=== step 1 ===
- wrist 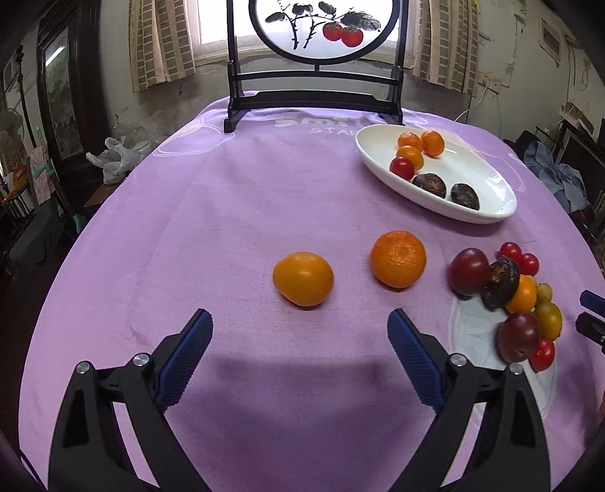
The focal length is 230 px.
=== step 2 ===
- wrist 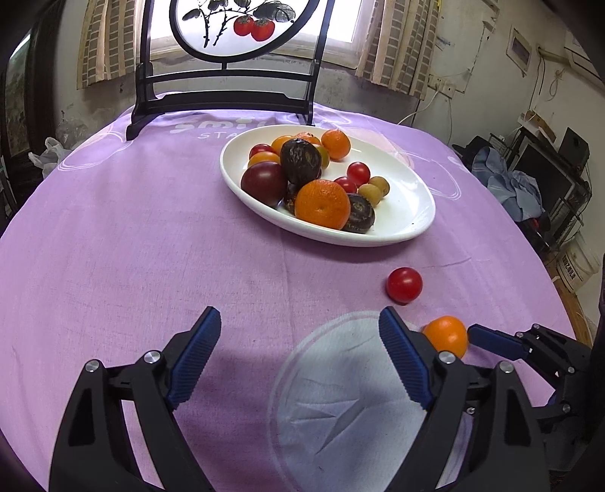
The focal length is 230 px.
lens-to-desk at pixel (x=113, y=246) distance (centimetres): 16.0
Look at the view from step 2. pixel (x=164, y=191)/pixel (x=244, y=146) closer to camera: pixel (x=164, y=191)
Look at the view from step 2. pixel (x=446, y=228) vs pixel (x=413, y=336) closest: pixel (x=413, y=336)
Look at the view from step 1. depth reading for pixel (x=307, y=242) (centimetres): 19.9
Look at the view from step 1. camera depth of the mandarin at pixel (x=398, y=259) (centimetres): 15.5
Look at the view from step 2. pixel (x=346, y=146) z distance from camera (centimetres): 30.1
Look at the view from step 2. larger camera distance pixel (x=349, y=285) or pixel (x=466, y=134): pixel (x=466, y=134)
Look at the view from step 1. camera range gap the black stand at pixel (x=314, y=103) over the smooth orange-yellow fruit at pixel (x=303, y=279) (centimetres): 27.3
